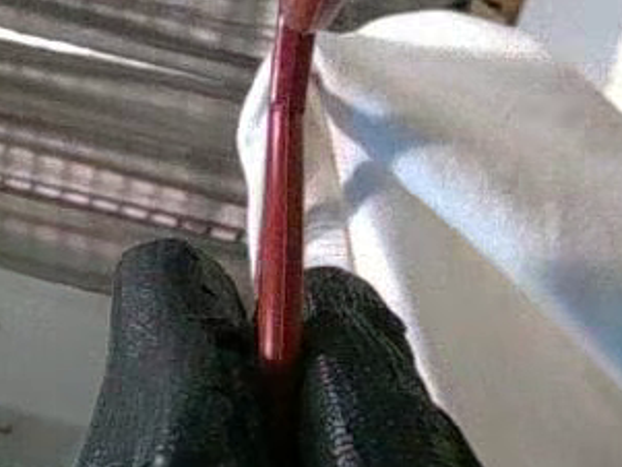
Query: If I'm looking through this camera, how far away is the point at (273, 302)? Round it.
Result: Roughly 7 centimeters
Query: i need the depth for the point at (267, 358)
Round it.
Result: Roughly 7 centimeters
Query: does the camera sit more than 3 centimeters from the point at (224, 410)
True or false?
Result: True
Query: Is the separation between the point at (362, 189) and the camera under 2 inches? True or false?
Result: False
